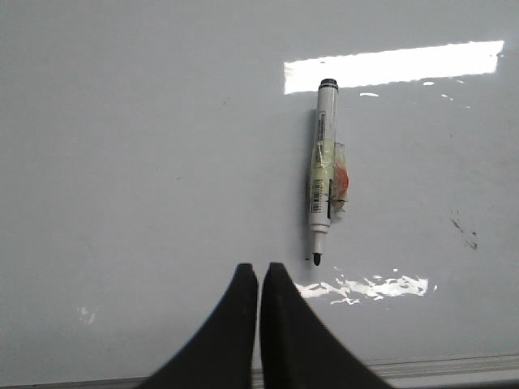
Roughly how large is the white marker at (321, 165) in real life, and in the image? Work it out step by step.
True span ≈ 13.7 cm
Opposite edges: (315, 264), (328, 78)
Span in the image = sqrt((328 - 315)^2 + (264 - 78)^2) = 186 px
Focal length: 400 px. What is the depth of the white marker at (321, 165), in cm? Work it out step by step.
Depth = focal length * true span / span in the image = 400 * 13.7 / 186 = 29.5 cm
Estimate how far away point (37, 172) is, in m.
0.304
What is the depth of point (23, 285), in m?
0.276
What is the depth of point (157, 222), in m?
0.292
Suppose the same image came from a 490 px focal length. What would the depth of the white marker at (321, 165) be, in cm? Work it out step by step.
Depth = focal length * true span / span in the image = 490 * 13.7 / 186 = 36.1 cm
